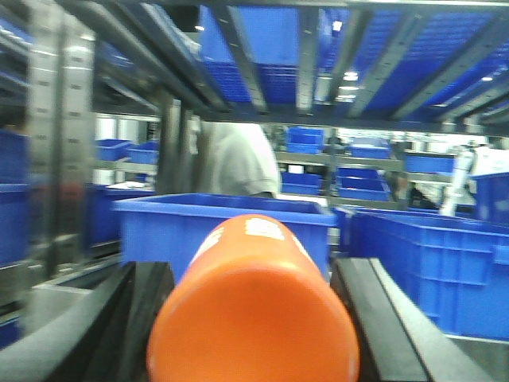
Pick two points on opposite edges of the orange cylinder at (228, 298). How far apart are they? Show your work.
Physical size ≈ 3.8 cm
Opposite edges: (168, 298), (338, 298)
Apparent size = 338 - 168 = 170 px
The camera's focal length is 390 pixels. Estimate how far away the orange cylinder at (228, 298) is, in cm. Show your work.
Depth = focal length * physical size / apparent size = 390 * 3.8 / 170 = 8.7 cm
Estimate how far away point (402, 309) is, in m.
0.091
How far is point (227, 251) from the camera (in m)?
0.096
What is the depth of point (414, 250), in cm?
64.2
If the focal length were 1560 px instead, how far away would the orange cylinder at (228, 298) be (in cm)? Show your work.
Depth = focal length * physical size / apparent size = 1560 * 3.8 / 170 = 34.9 cm
